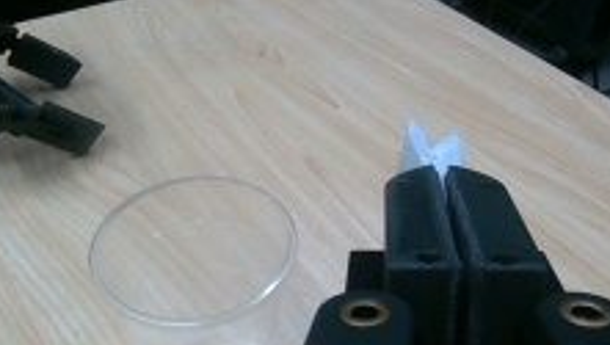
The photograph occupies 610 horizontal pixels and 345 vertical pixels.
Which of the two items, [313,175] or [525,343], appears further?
[313,175]

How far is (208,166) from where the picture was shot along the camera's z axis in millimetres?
392

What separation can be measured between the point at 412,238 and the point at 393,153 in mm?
327

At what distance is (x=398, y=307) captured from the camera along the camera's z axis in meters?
0.07

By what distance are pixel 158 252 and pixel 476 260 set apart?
0.19 meters

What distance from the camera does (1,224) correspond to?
0.35 m

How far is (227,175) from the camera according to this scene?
386 mm

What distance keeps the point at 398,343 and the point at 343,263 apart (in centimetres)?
26.9

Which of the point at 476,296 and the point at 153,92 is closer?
the point at 476,296

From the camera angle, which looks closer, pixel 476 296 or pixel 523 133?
pixel 476 296

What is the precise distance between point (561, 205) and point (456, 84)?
0.15 m

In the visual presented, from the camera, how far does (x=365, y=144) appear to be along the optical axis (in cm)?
41.3

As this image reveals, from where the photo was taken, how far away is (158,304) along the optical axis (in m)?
0.24

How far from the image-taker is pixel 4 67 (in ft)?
1.52

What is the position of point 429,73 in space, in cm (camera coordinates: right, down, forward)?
(10.3, -8.1, 48.6)

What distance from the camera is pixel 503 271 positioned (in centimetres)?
7.3

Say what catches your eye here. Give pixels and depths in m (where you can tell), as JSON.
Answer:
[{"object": "clear cup", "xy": [194, 249]}, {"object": "tiny white paper scrap", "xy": [429, 150]}, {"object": "tabletop", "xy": [252, 70], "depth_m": 0.482}]

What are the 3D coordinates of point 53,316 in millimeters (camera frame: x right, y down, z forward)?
(-120, 70, 305)
